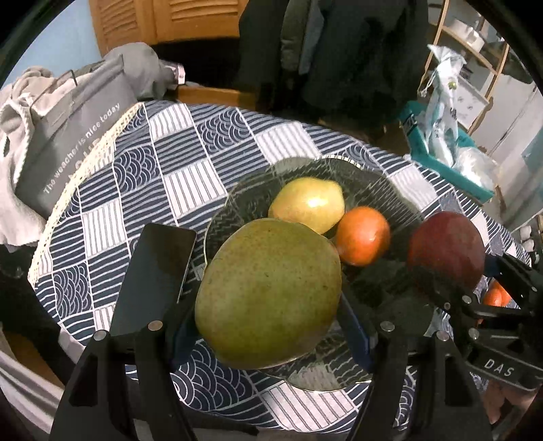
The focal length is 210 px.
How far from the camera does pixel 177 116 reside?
0.288 meters

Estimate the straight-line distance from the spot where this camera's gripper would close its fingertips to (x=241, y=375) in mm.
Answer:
110

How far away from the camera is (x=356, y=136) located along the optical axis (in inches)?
25.00

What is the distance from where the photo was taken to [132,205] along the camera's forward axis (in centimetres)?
24.0

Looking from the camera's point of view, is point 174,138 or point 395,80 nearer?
point 174,138

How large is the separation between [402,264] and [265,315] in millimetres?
219

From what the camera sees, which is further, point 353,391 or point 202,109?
point 202,109

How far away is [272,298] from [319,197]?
0.147 meters

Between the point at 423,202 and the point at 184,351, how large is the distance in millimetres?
332

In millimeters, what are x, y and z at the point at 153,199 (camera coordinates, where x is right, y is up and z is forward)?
(-157, 38, 247)

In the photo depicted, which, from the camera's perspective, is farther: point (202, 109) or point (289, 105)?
point (289, 105)

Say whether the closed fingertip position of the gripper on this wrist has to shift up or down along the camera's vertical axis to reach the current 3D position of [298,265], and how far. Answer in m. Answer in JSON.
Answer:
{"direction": "up", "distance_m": 0.020}

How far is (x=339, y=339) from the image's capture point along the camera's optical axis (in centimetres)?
19.0

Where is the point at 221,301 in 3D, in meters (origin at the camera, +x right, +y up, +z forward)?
(-0.018, -0.027, 0.073)

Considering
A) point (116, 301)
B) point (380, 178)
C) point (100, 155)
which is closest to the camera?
point (116, 301)

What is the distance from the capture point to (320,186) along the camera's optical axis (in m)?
0.203

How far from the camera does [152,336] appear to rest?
64mm

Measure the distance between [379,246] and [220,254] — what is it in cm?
16.0

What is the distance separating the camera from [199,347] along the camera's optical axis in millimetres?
170

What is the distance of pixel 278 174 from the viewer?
26.2cm

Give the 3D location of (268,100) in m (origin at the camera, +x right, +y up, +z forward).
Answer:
(-0.005, 0.457, 0.642)

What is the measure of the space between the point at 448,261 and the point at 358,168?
0.543 feet

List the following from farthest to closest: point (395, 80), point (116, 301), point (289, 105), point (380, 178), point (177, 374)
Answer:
point (289, 105)
point (395, 80)
point (380, 178)
point (116, 301)
point (177, 374)

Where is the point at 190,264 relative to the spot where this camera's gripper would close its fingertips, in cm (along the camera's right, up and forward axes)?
(-8.7, -0.5, 8.5)

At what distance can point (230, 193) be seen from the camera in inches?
9.68

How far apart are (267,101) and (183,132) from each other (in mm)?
482

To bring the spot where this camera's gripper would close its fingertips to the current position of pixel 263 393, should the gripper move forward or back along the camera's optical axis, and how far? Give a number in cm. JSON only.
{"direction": "forward", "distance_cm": 2.1}
